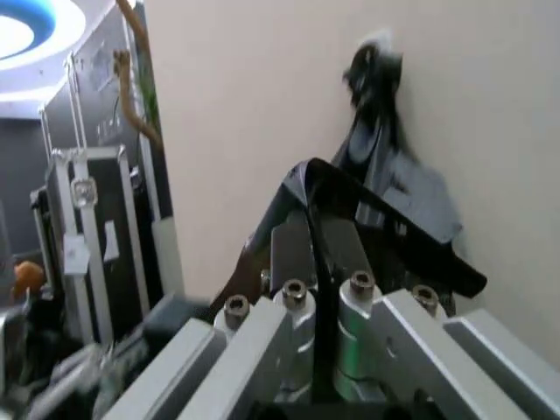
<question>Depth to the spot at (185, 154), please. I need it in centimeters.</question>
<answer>Depth: 76.1 cm.</answer>
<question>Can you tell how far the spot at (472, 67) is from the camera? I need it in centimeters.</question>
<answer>Around 36.8 cm.</answer>
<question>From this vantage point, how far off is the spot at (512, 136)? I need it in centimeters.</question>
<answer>That's 35.2 cm.</answer>
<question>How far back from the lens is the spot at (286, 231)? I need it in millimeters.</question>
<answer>About 121 mm from the camera.</answer>
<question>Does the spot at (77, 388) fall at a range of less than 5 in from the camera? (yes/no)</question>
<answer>No</answer>
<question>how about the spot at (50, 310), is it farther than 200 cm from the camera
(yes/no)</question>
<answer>No</answer>
